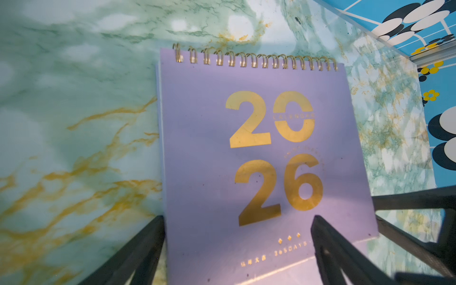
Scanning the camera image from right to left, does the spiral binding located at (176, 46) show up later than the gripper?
yes

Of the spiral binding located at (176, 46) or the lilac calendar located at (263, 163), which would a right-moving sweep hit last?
the lilac calendar

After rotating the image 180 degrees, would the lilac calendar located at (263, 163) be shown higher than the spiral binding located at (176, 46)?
yes

